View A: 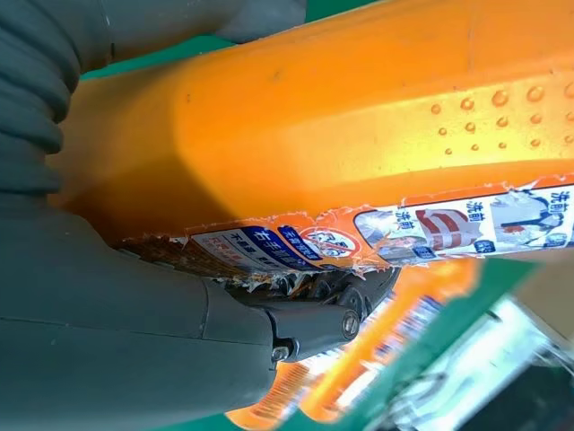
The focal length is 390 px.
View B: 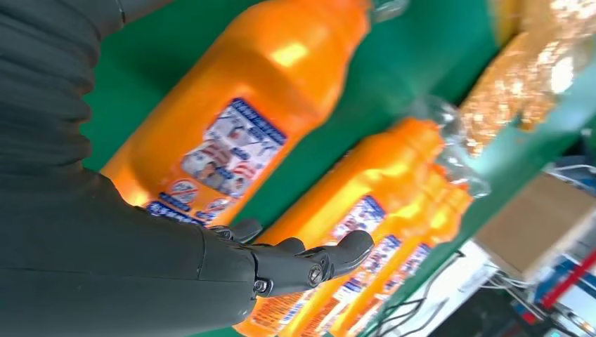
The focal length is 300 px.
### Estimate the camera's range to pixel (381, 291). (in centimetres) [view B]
approx. 41.6 cm

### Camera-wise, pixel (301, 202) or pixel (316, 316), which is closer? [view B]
pixel (301, 202)

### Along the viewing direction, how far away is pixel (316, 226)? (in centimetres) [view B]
approx. 28.9 cm

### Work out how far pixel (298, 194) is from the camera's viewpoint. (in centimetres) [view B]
approx. 30.2 cm

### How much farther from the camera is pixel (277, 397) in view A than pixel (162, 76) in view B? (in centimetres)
18.7 cm

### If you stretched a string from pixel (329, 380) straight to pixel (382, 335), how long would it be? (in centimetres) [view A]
approx. 7.2 cm

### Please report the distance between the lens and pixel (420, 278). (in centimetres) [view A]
approx. 36.9 cm

